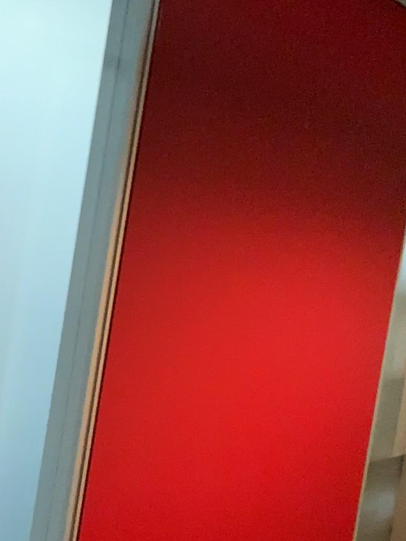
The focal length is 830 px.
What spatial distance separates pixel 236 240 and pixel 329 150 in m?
0.38

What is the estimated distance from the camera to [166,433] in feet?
5.14

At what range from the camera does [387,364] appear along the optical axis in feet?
8.51

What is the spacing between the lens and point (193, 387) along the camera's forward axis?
1.61 metres

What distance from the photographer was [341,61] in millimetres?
1844

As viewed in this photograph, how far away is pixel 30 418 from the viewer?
1419 millimetres

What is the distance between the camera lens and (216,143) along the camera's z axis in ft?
5.05

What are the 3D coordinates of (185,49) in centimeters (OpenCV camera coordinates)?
(-3, -38, 143)

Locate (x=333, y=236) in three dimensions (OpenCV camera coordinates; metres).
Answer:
(0.30, -0.08, 1.94)

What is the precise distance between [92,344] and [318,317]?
720mm

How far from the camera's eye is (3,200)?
1.29 meters

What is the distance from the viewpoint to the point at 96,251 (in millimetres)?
1365

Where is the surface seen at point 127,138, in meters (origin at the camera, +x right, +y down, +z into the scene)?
(-0.13, -0.22, 1.37)

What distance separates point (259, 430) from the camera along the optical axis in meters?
1.82
